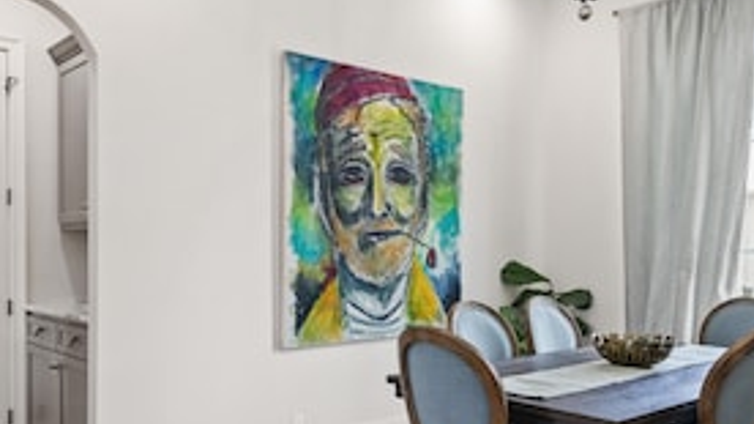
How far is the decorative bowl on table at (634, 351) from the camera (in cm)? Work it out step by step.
Endpoints: (594, 346), (673, 348)
True span ≈ 33.4 cm
Span in the image = √((673 − 594)² + (348 − 346)²) = 79 px
Focal length ≈ 740 px
Distance = focal length × true span / span in the image = 740 × 33.4 / 79 = 312.9 cm
